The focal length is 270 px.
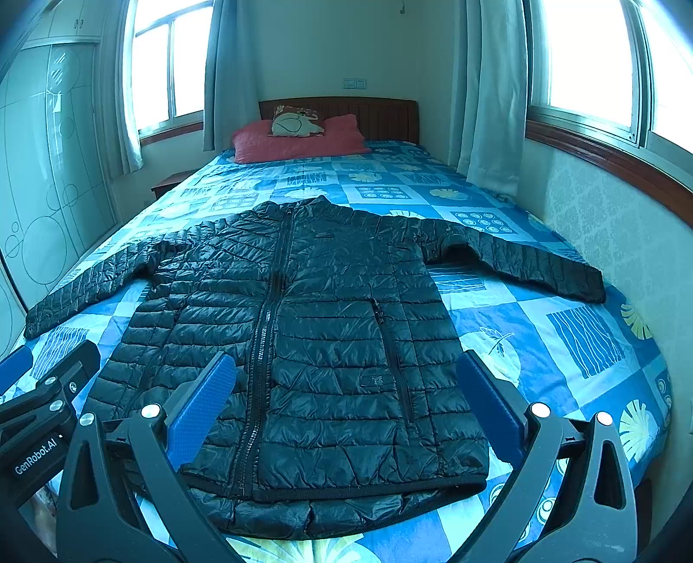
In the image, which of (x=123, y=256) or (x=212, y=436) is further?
(x=123, y=256)

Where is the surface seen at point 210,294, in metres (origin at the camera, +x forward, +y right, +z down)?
(0.381, -0.215, 0.020)

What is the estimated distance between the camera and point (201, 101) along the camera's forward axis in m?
1.508

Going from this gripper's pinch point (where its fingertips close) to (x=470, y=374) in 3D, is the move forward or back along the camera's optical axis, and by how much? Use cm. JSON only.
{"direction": "back", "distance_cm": 3.5}

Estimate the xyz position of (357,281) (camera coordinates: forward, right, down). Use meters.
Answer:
(0.423, 0.015, 0.000)

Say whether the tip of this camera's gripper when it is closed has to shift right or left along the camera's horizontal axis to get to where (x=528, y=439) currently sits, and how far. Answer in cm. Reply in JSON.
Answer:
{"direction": "right", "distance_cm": 5.2}

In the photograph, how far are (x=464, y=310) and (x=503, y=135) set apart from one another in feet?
2.060

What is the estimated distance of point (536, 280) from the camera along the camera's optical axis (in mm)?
420

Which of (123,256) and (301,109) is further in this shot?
(301,109)

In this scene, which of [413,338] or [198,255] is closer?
[413,338]

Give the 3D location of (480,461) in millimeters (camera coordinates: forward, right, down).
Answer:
(184, 123, 166)

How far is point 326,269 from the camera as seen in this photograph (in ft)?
1.485

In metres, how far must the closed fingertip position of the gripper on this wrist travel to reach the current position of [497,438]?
0.080

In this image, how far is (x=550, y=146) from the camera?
0.566 meters

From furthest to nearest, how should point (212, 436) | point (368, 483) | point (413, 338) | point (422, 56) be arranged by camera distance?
point (422, 56) → point (413, 338) → point (212, 436) → point (368, 483)

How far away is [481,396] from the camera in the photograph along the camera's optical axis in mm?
83

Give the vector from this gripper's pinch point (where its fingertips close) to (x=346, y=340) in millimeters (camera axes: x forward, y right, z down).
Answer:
(197, -3, 36)

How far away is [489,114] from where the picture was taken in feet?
2.070

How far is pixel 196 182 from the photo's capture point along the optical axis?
105.2cm

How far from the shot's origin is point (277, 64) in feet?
4.432

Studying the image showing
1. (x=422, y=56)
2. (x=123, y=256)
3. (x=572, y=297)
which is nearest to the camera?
(x=572, y=297)

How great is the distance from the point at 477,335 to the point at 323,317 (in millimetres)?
221

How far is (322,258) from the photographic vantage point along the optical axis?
1.586 ft

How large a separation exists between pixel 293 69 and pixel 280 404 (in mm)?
1985

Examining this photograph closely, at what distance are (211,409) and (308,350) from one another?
0.746 ft

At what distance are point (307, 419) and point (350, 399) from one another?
0.050 m

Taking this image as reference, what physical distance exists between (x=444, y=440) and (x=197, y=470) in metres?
0.232
